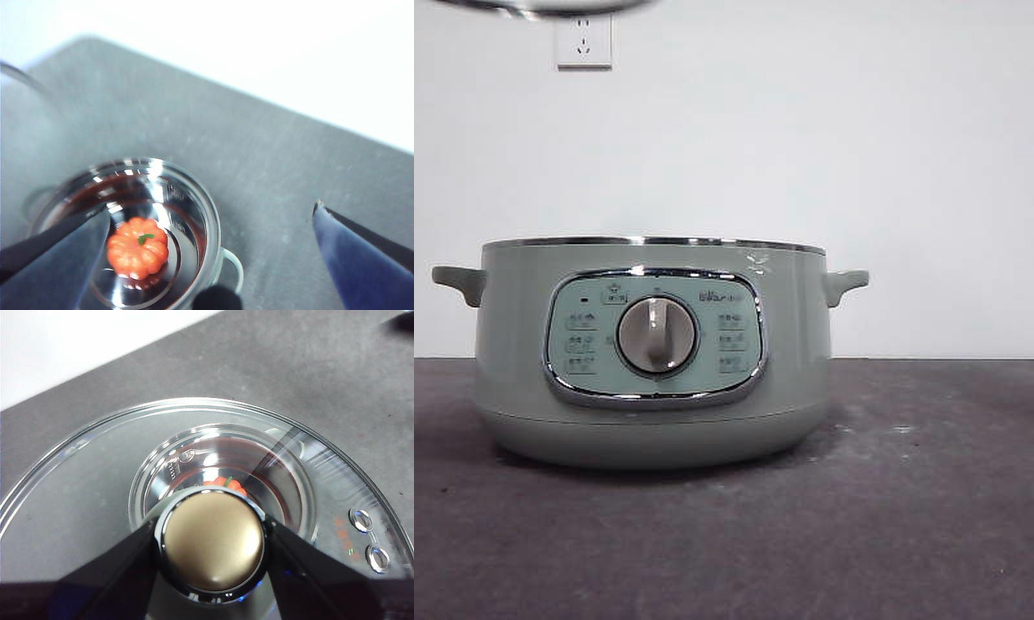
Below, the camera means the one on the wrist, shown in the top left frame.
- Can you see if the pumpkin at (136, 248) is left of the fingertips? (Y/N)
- Y
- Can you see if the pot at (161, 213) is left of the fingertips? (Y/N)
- Y
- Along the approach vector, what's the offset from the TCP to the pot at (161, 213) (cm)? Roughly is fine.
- 29 centimeters ahead.
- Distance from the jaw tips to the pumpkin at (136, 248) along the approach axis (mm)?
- The pumpkin at (136, 248): 187 millimeters.
